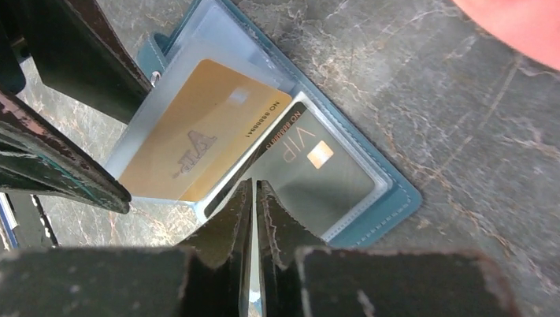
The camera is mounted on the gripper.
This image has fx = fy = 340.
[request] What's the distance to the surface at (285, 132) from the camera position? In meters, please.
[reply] Somewhere near 0.164 meters.
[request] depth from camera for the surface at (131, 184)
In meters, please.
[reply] Depth: 0.148 meters.
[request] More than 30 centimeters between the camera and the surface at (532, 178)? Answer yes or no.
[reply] no
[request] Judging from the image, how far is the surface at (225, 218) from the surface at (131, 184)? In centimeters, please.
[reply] Somewhere around 7.2 centimeters.
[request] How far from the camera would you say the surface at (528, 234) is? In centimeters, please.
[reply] 13.0 centimeters.
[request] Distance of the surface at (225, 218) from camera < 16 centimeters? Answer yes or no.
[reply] yes
